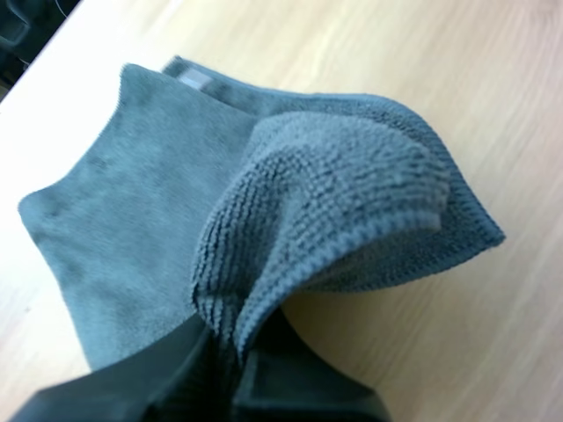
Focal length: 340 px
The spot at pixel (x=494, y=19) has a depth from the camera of 197 mm.
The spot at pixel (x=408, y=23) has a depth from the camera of 223 mm.
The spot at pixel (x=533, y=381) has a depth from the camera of 133 mm.
